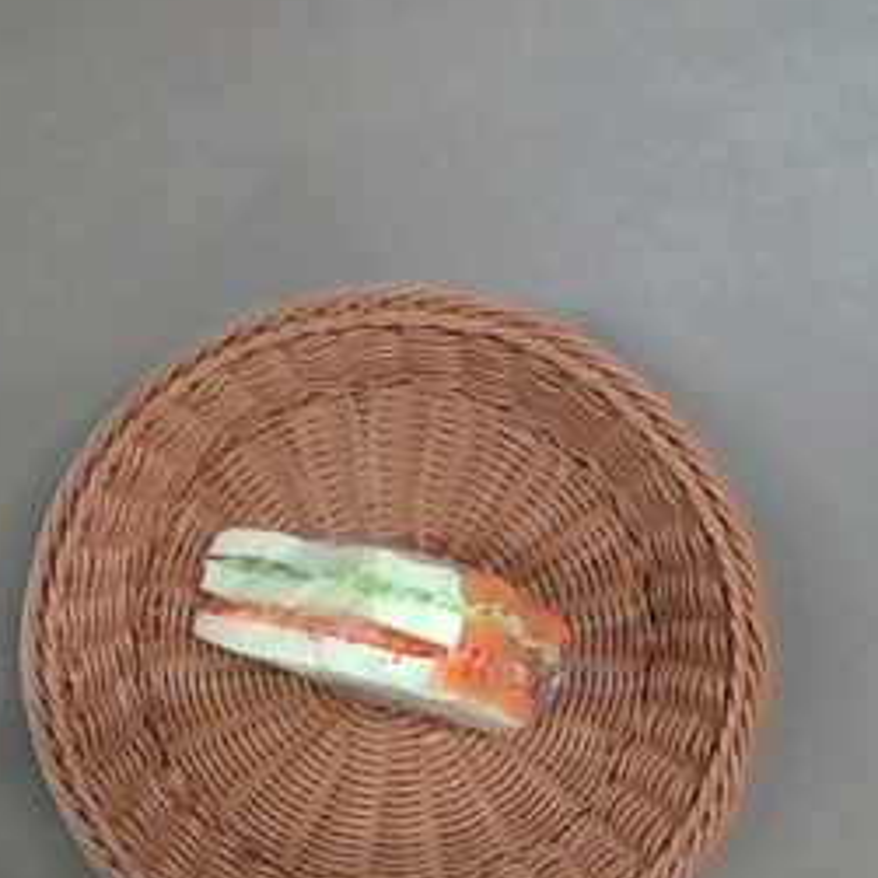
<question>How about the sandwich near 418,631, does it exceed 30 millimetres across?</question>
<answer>Yes</answer>
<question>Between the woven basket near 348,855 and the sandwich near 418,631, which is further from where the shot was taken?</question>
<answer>woven basket</answer>
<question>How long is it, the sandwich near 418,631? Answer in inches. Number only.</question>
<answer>6.0</answer>
